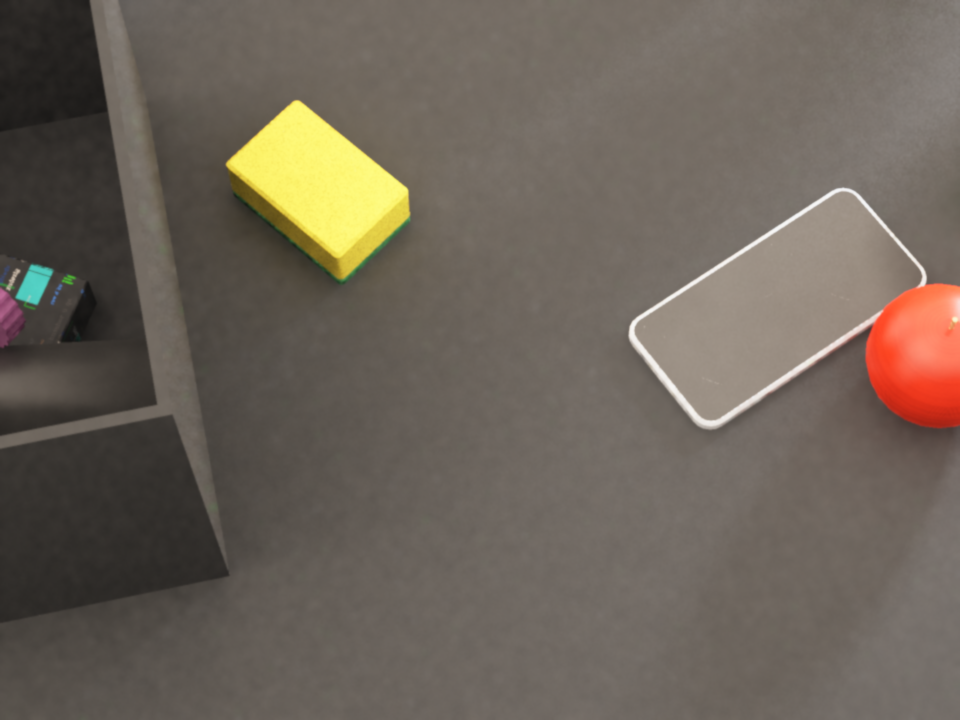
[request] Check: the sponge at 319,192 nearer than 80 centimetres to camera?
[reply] No.
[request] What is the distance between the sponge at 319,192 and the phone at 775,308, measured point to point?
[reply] About 26 centimetres.
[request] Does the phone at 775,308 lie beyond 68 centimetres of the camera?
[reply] Yes.
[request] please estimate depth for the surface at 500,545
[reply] About 116 centimetres.
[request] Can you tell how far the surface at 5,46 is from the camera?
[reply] About 119 centimetres.
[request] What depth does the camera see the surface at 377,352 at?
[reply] About 121 centimetres.
